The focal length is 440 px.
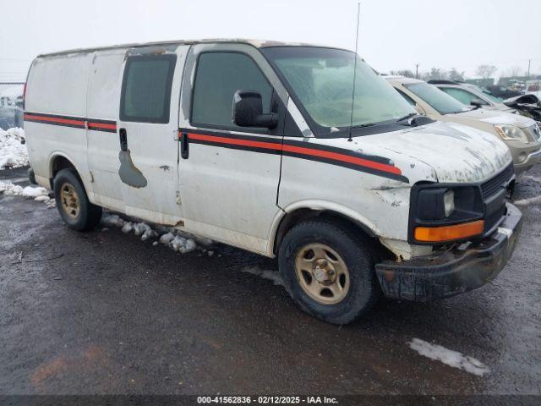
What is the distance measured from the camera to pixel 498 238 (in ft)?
10.3

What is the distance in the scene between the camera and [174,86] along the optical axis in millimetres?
3998

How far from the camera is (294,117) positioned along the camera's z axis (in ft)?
10.8

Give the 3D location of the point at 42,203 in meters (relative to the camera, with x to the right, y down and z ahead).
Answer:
(-3.68, 0.01, 7.16)

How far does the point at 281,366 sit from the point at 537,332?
6.43ft

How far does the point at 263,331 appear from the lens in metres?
3.39

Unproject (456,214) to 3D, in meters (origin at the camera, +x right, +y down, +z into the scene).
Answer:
(1.22, 0.07, 2.91)

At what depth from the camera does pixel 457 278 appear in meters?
2.86

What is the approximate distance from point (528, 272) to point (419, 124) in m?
1.92

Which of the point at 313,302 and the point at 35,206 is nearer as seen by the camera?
the point at 313,302

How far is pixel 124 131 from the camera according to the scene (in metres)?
4.46

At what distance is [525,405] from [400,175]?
1.53 m

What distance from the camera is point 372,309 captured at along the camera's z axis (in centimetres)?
369

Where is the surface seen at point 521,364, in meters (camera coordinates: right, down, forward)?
(1.68, 1.08, 2.97)

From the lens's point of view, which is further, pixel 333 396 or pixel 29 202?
pixel 29 202

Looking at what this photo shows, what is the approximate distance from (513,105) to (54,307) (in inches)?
436

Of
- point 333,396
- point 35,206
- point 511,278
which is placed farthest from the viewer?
point 35,206

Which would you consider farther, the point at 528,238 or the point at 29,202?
the point at 29,202

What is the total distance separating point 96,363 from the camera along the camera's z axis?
3041 millimetres

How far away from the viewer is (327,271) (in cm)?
337

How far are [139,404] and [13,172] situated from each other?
8587mm

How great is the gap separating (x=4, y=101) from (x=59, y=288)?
13.5 meters

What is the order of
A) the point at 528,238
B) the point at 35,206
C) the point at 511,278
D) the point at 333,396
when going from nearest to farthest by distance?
the point at 333,396 → the point at 511,278 → the point at 528,238 → the point at 35,206
